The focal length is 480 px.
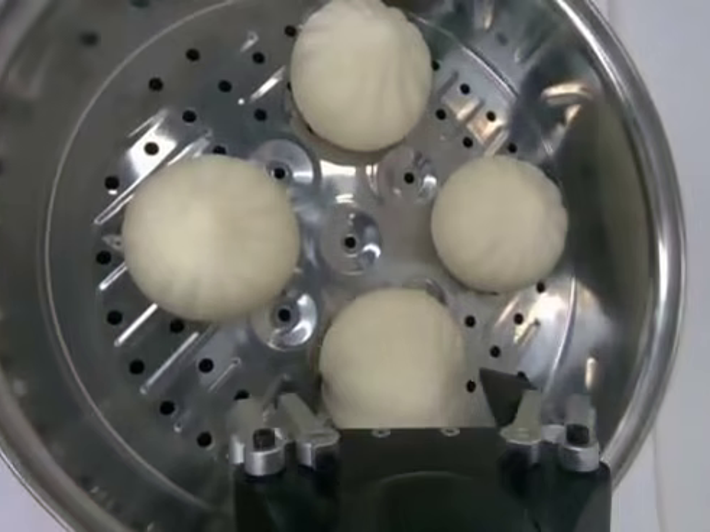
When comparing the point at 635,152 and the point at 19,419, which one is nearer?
the point at 19,419

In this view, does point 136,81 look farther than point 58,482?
Yes

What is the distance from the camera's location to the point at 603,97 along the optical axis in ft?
0.774

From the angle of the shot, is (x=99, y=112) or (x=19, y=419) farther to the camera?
(x=99, y=112)

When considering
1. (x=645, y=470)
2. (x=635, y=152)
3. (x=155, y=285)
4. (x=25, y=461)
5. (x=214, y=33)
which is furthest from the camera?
(x=645, y=470)

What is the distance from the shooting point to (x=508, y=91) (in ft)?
0.890

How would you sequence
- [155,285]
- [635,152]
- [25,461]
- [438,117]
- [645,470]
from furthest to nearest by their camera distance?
[645,470]
[438,117]
[635,152]
[155,285]
[25,461]

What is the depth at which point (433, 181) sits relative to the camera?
10.52 inches

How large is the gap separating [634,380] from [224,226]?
0.191 m

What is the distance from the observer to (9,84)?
0.572 ft

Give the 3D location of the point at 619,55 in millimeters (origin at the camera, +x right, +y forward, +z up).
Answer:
(130, 226, 103)

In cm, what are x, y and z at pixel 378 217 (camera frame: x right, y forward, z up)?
(1.3, 25.8, 2.6)

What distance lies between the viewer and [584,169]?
0.818 ft

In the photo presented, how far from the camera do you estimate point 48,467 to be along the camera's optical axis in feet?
0.491

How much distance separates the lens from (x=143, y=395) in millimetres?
220

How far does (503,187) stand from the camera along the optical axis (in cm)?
23.0

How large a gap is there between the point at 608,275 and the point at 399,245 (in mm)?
109

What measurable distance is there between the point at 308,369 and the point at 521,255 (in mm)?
120

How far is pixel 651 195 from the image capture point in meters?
0.220

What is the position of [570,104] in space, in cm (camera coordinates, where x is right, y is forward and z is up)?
(11.6, 25.1, 8.7)

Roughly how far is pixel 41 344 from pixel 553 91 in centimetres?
26.9

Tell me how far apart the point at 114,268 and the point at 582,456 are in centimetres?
20.7

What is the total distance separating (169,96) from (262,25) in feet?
0.209
